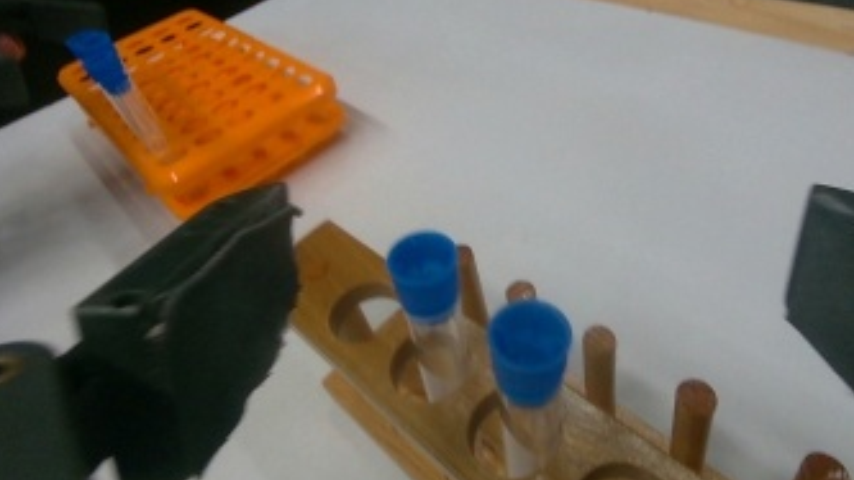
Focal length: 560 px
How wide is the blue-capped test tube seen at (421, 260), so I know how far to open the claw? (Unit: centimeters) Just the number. 1.3
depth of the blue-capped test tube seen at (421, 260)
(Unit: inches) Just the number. 5.2
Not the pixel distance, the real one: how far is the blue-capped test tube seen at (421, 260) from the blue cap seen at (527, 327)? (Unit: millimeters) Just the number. 32
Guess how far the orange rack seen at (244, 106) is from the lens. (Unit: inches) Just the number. 14.0
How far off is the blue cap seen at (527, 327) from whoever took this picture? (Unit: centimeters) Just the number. 11.1
